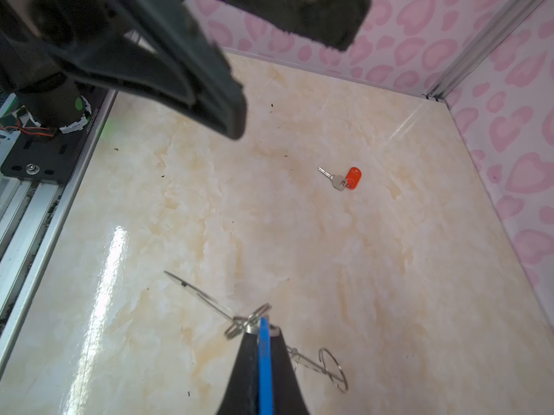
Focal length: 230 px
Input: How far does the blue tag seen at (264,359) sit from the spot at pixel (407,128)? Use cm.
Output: 56.9
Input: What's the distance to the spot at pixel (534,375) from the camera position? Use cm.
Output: 35.0
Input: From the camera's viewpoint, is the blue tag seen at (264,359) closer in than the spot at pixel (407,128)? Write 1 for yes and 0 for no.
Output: 1
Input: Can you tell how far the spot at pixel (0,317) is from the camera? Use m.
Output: 0.212
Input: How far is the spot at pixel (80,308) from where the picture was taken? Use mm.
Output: 233
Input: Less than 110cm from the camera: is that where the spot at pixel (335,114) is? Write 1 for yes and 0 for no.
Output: 1
